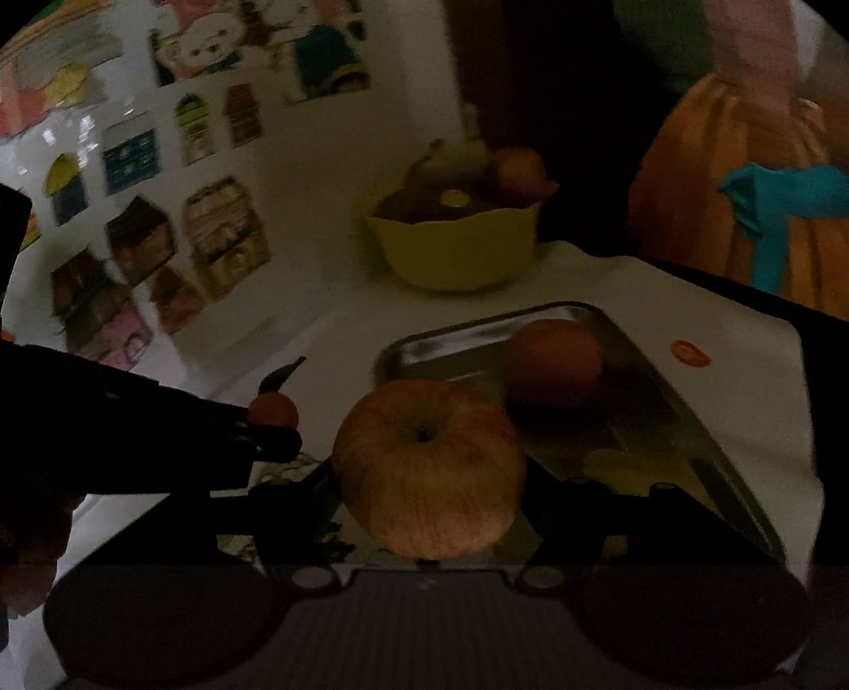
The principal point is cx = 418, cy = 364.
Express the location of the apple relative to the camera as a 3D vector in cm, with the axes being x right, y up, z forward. (0.0, -2.7, 10.2)
